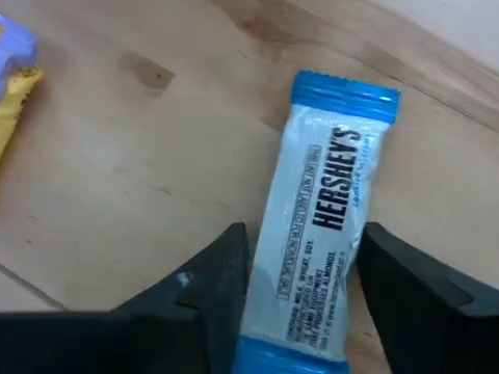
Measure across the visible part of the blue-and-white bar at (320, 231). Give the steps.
Real size ≈ 2.8 cm
Endpoints: (263, 220), (359, 239)
Size in pixels = √((359 - 263)² + (239 - 220)²) = 98 px
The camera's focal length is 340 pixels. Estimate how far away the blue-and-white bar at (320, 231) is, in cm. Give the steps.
Depth = focal length × real size / size in pixels = 340 × 2.8 / 98 = 9.7 cm
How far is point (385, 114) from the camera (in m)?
0.103
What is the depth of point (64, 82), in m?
0.118
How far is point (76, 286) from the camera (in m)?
0.108
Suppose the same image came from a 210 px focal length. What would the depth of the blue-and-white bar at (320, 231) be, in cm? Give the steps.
Depth = focal length × real size / size in pixels = 210 × 2.8 / 98 = 6.0 cm
